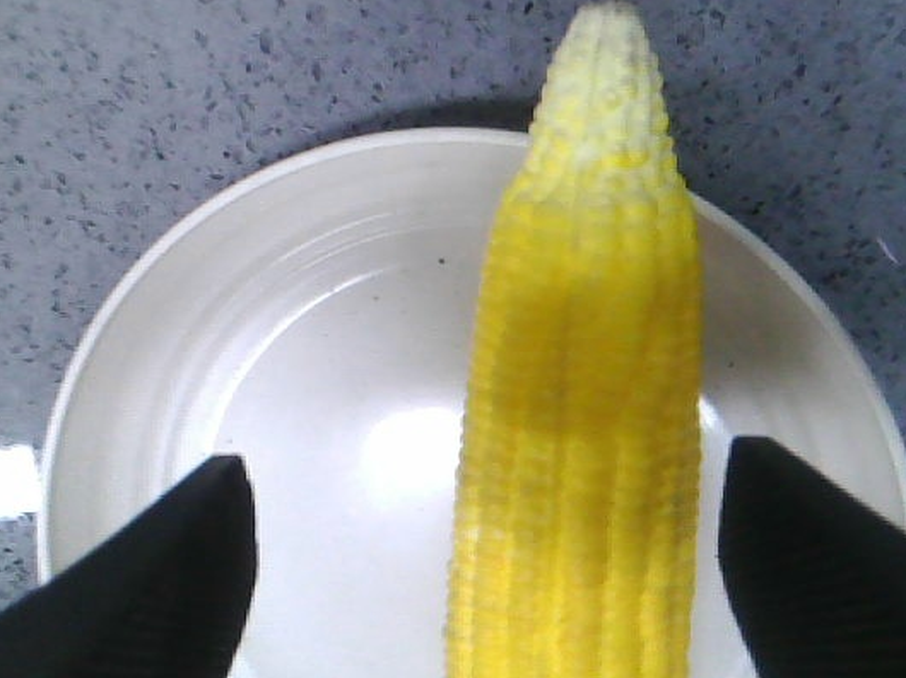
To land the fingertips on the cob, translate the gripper 1.5 centimetres to the right, 2.7 centimetres down and 1.8 centimetres forward.
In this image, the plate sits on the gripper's left.
